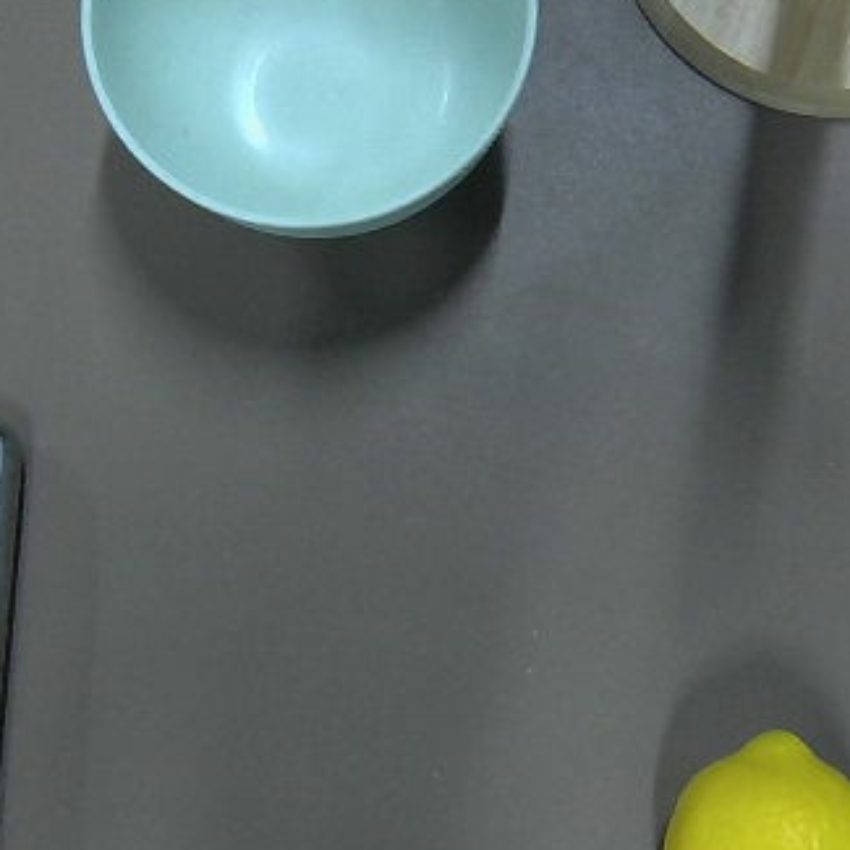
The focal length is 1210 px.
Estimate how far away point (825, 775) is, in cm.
33.4
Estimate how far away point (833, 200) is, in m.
0.404
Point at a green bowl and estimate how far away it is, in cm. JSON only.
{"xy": [304, 40], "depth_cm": 40.6}
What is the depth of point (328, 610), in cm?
38.6
